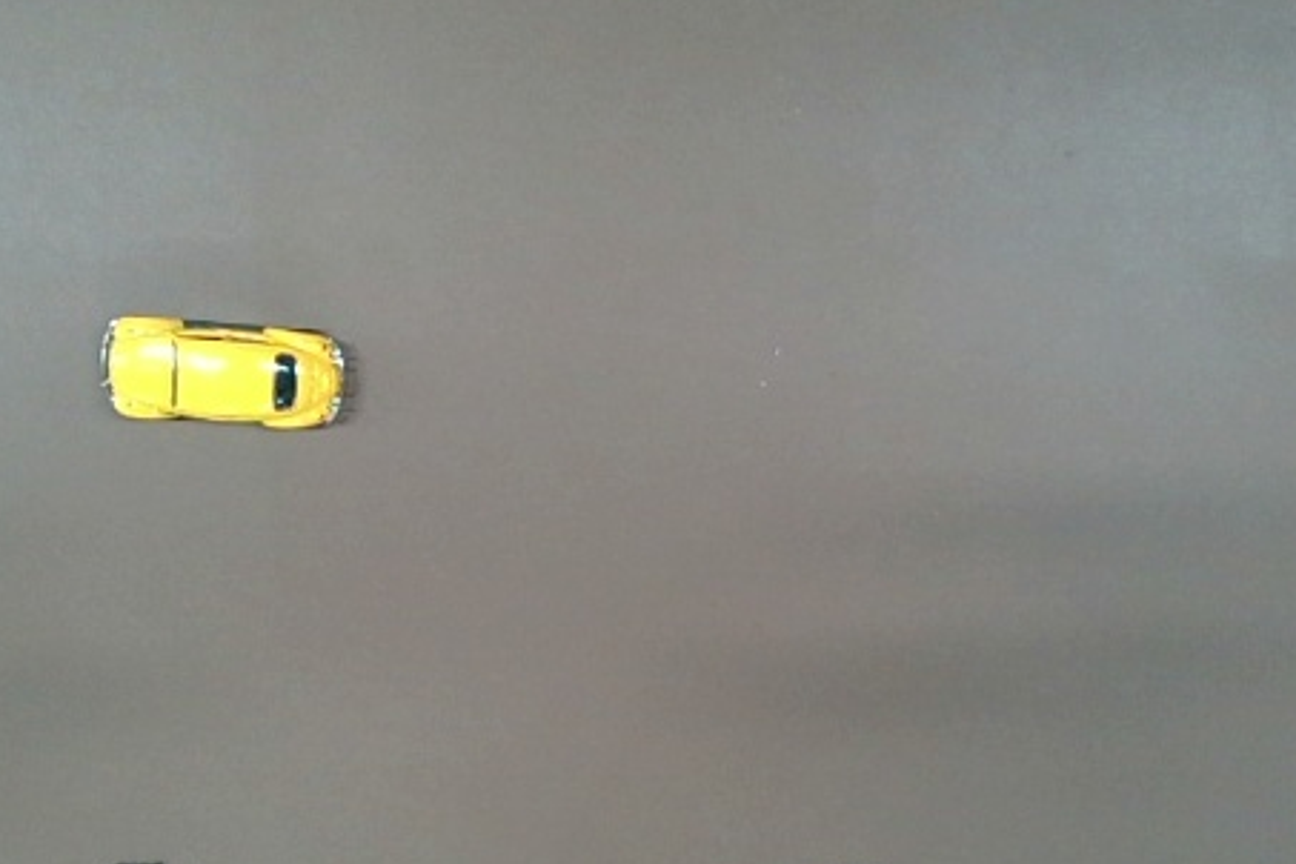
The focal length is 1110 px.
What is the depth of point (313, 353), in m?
0.507
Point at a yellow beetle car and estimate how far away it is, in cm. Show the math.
Pixel: (167, 367)
Edges: (100, 364), (346, 380)
Apparent size = sqrt((346 - 100)^2 + (380 - 364)^2) = 247 px
Physical size: about 11.0 cm
Distance from the camera = focal length * physical size / apparent size = 1110 * 11.0 / 247 = 49.4 cm
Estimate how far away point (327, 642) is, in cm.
55.1
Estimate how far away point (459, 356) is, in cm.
53.0
